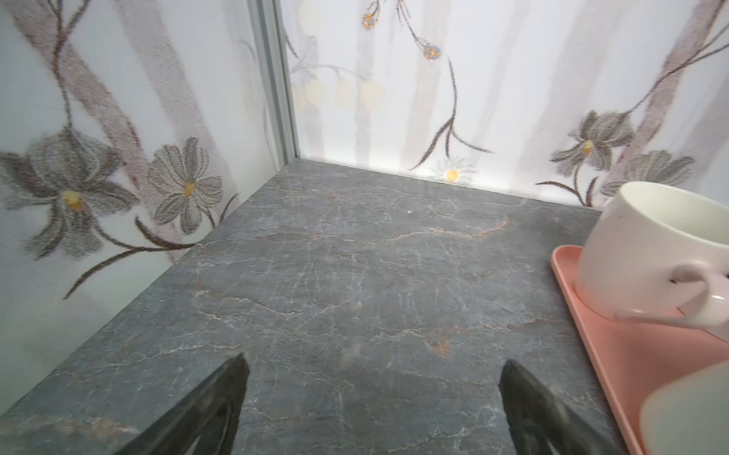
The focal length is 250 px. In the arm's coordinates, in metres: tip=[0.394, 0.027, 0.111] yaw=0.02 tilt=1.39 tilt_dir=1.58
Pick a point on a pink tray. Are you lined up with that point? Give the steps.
Pink tray: at (641, 356)
Where the gripper would land if lowered vertically: below the picture
Gap right in the picture: about 0.230 m
Gap up in the picture: about 0.059 m
Picture right, in the arm's axes = (cos(yaw), sin(yaw)) = (cos(0.02), sin(0.02)) = (1.000, 0.020)
Picture up, in the arm's axes = (-sin(yaw), cos(yaw)) = (-0.020, 1.000)
Move = gap right * picture right + gap up * picture up = 0.230 * (1.000, 0.020) + 0.059 * (-0.020, 1.000) = (0.229, 0.064) m
Target = tip + move = (0.394, 0.027) + (0.229, 0.064) = (0.623, 0.091) m
Distance to move = sqrt(0.229^2 + 0.064^2) = 0.238 m
Lined up (within 0.02 m)? 0.238 >= 0.02, so no
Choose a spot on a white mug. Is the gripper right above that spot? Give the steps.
White mug: at (654, 259)
Where the gripper would land if lowered vertically: below the picture
Gap right in the picture: about 0.209 m
Gap up in the picture: about 0.086 m
Picture right, in the arm's axes = (cos(yaw), sin(yaw)) = (cos(0.02), sin(0.02)) = (1.000, 0.020)
Picture up, in the arm's axes = (-sin(yaw), cos(yaw)) = (-0.020, 1.000)
Move = gap right * picture right + gap up * picture up = 0.209 * (1.000, 0.020) + 0.086 * (-0.020, 1.000) = (0.207, 0.090) m
Target = tip + move = (0.394, 0.027) + (0.207, 0.090) = (0.601, 0.117) m
Distance to move = sqrt(0.207^2 + 0.090^2) = 0.226 m
Lined up (within 0.02 m)? 0.226 >= 0.02, so no
